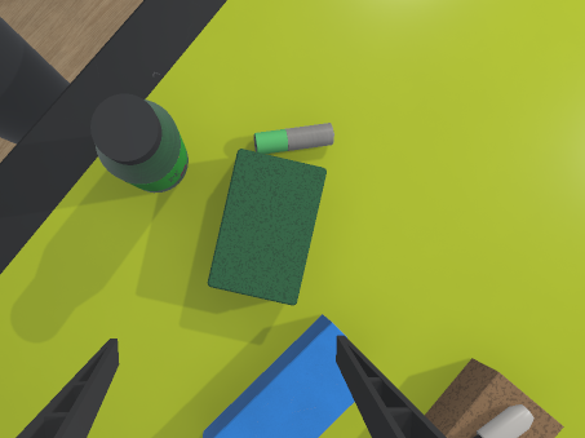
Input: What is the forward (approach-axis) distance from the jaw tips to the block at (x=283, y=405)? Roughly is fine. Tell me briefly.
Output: The block at (x=283, y=405) is 0.13 meters ahead.
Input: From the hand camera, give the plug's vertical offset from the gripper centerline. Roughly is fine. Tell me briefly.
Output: The plug is 0.10 meters down.
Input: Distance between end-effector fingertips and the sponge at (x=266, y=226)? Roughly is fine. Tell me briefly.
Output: That's about 0.15 meters.
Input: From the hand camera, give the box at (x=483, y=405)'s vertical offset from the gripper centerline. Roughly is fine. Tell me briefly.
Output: Looks like 0.10 meters down.
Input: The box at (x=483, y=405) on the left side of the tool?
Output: No
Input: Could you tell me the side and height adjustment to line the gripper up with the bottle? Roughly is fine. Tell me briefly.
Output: Shift it 0.04 meters left and 0.06 meters up.
